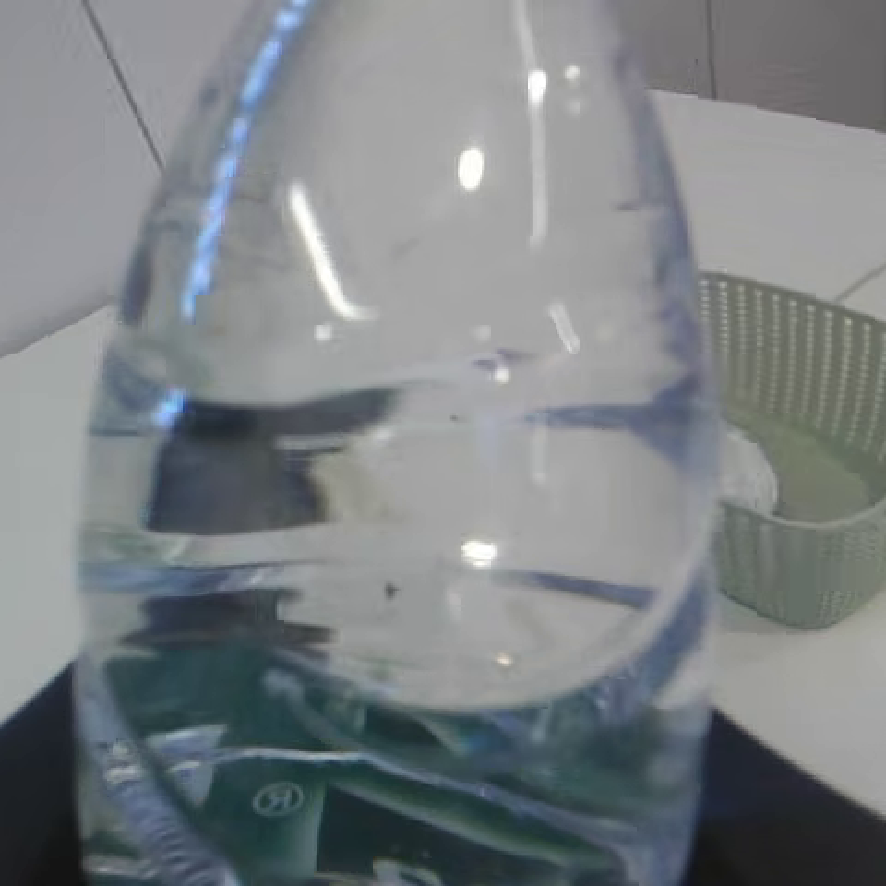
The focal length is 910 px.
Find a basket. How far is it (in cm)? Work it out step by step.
Location: (826, 383)
Opposite edges: (816, 299), (816, 626)
Size in pixels = 626 - 299 = 327 px
Physical size ≈ 18.5 cm
Depth = focal length * physical size / size in pixels = 910 * 18.5 / 327 = 51.5 cm
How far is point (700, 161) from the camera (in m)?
0.864
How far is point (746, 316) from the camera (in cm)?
56.0
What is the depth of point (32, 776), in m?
0.076
